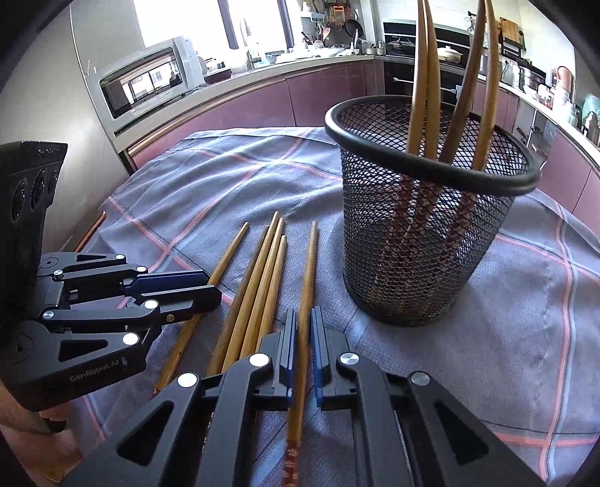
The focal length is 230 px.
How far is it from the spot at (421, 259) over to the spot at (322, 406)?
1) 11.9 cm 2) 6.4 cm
2

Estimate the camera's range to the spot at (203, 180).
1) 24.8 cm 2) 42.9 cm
1

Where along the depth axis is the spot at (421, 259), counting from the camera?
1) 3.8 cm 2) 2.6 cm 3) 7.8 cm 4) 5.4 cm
3

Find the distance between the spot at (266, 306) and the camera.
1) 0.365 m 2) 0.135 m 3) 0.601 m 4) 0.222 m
2

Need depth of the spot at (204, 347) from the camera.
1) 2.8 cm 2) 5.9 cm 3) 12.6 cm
3

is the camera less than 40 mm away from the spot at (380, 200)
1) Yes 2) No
2

